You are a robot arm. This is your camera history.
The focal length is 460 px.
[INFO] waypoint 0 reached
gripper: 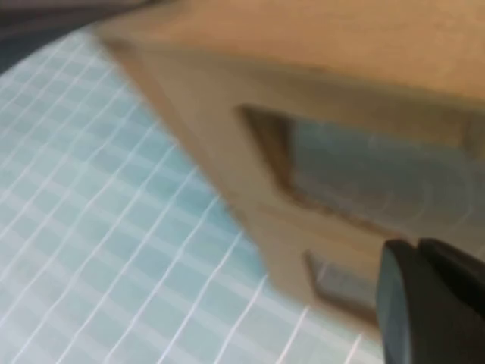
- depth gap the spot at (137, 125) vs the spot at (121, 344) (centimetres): 16.6
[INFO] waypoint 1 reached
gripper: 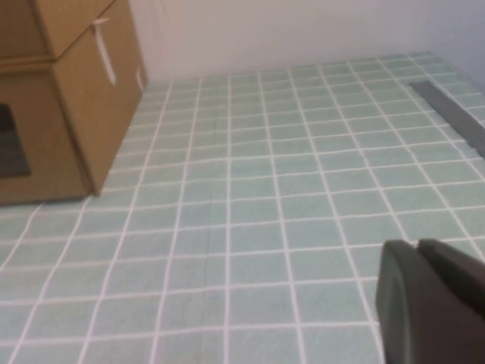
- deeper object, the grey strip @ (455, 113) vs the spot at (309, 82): spot at (309, 82)
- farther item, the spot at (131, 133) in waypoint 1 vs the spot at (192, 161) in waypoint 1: spot at (131, 133) in waypoint 1
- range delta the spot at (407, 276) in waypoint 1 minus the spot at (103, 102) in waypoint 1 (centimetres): -38.1
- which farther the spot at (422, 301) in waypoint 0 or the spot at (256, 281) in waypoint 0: spot at (256, 281) in waypoint 0
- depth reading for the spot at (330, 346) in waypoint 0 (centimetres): 36.2
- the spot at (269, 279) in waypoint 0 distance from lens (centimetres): 40.8
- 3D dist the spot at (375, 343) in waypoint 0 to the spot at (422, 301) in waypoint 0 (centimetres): 30.9
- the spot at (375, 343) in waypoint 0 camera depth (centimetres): 35.0
